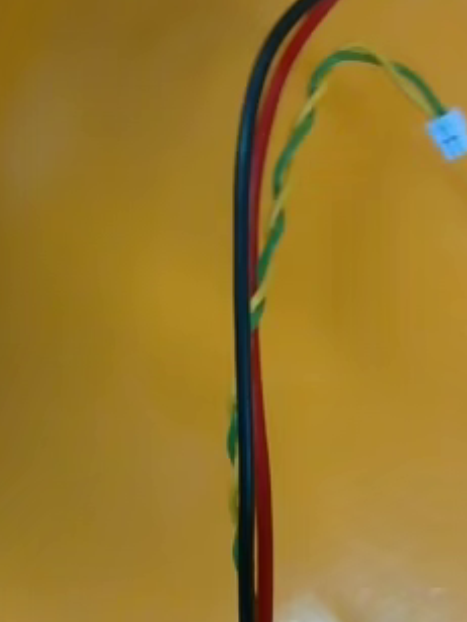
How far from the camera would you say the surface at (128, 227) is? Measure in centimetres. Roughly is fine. 14 centimetres
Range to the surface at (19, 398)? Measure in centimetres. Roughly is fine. 15 centimetres
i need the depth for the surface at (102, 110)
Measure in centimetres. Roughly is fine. 13 centimetres
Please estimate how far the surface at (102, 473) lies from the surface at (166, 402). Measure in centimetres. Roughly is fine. 2 centimetres
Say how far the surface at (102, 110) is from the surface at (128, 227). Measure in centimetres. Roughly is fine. 2 centimetres
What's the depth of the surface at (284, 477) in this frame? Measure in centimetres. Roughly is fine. 15 centimetres
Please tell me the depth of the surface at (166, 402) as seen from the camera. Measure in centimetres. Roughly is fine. 15 centimetres
